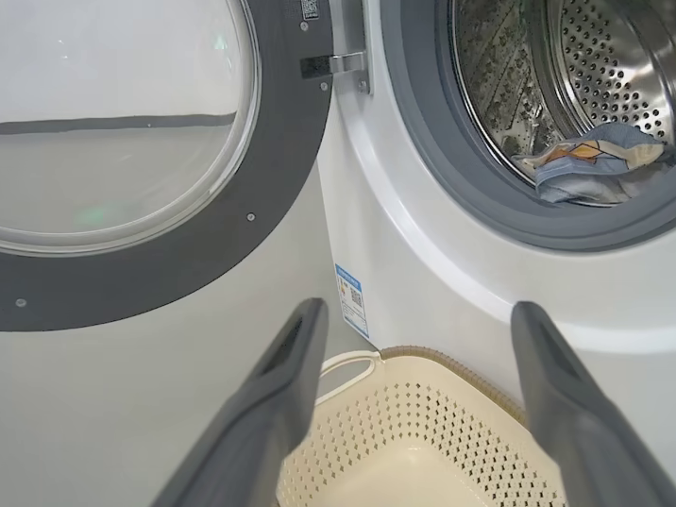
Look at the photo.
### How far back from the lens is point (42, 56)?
Along the camera's viewing axis, point (42, 56) is 37.2 cm out.

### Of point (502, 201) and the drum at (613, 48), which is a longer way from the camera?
Of the two, point (502, 201) and the drum at (613, 48), the farther is the drum at (613, 48).

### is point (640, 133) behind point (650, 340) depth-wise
yes

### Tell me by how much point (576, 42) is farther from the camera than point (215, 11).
Point (576, 42) is farther from the camera than point (215, 11) by 16.0 cm.

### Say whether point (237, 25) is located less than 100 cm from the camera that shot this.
yes

